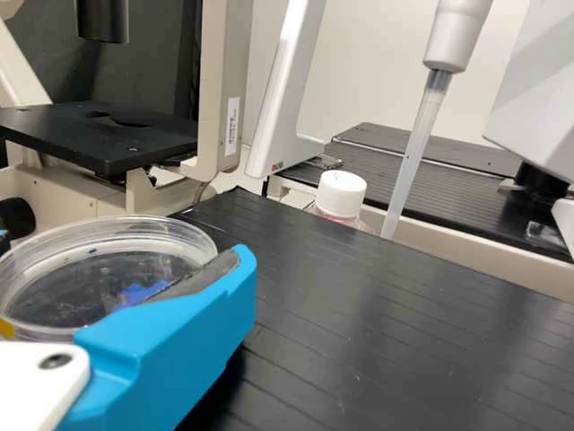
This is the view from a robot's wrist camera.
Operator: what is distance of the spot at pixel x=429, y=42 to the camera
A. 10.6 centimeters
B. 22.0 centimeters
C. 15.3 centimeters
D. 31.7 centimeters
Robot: D.
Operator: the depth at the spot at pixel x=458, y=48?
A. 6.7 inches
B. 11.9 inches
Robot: B.
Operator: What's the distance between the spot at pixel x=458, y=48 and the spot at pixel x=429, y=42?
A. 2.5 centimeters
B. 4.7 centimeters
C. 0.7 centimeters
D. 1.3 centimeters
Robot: A.
